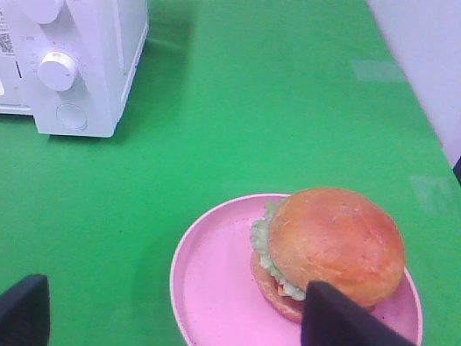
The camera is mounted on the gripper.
**Would the gripper still be short of the round pink plate at pixel (x=216, y=307) after advancing 0.1 m in the direction it points? Write 1 for yes and 0 for no.**
1

**Which way is the round pink plate at pixel (x=216, y=307) from the fingertips, left or right, and how far? Tell me briefly.**
Maybe 0.036 m to the right.

